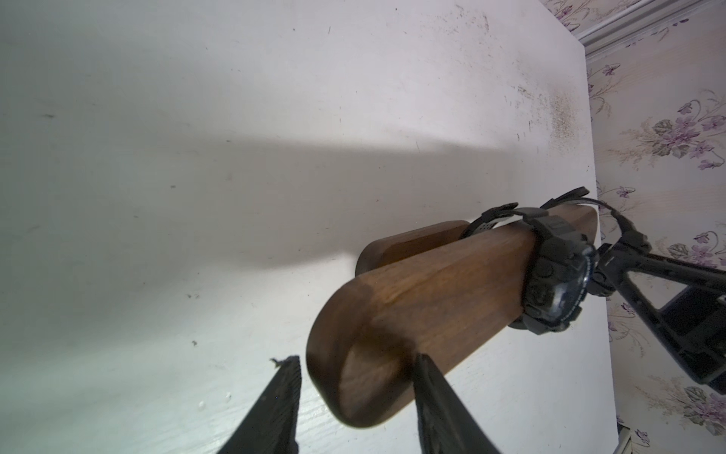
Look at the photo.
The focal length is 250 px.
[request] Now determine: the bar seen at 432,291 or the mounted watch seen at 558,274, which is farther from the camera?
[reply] The mounted watch
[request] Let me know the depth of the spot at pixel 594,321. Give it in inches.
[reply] 17.3 in
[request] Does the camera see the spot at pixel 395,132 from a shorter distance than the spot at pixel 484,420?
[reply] Yes
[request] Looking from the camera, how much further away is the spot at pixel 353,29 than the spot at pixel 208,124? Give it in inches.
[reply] 2.2 in
